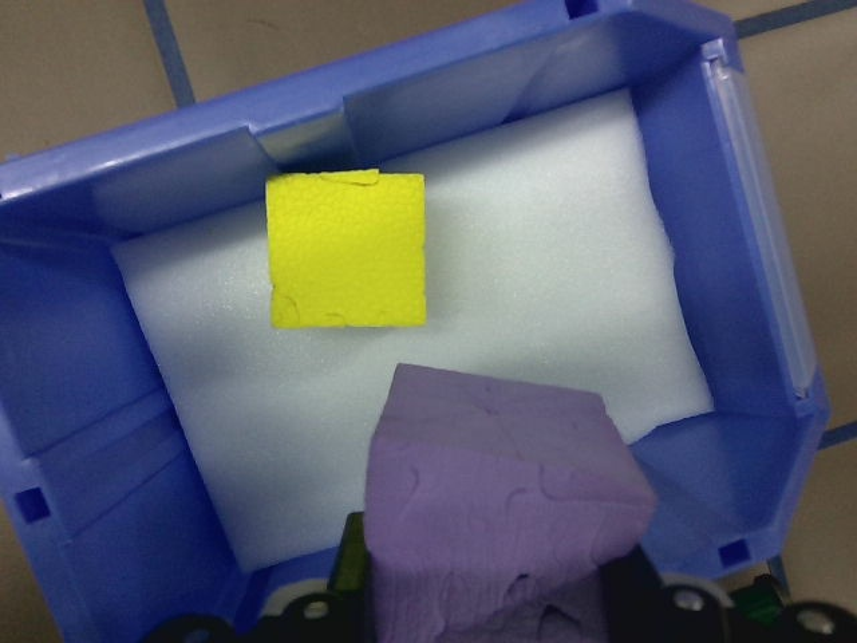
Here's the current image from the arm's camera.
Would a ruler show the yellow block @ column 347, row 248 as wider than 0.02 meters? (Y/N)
Y
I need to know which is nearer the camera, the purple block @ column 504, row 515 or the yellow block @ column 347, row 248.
It looks like the purple block is nearer.
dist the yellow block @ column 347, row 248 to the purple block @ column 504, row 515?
About 13.9 centimeters apart.
